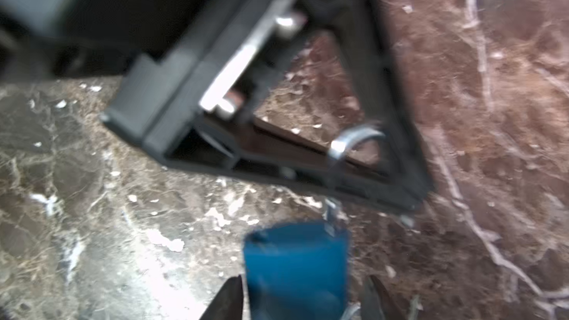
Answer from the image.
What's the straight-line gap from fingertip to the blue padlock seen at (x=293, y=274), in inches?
0.3 inches
